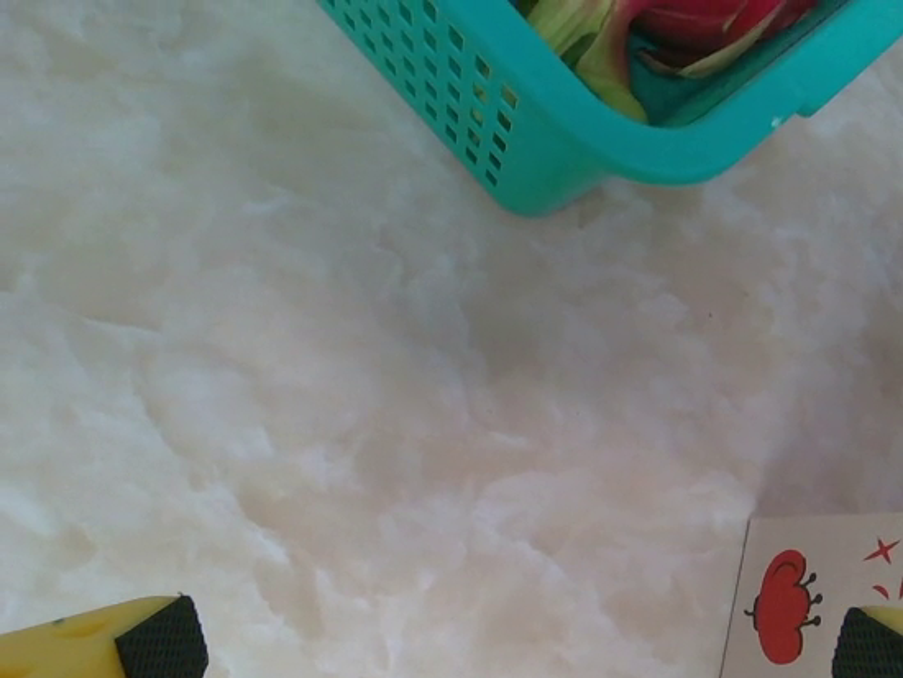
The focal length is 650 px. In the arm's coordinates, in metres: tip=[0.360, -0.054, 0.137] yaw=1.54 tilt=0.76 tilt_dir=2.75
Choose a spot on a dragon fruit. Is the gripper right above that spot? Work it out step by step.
Dragon fruit: pixel (698, 36)
Going straight down, the gripper lands at: (394, 593)
Gap right in the picture ≈ 0.096 m
Gap up in the picture ≈ 0.203 m
Picture right, in the arm's axes = (cos(yaw), sin(yaw)) = (cos(1.54), sin(1.54)) = (0.031, 1.000)
Picture up, in the arm's axes = (-sin(yaw), cos(yaw)) = (-1.000, 0.031)
Move = gap right × picture right + gap up × picture up = 0.096 × (0.031, 1.000) + 0.203 × (-1.000, 0.031) = (-0.200, 0.102) m
Target = tip + move = (0.360, -0.054) + (-0.200, 0.102) = (0.160, 0.048) m
Distance to move = √((-0.200)² + 0.102²) = 0.225 m
Lined up (within 0.02 m)? 0.225 ≥ 0.02, so no
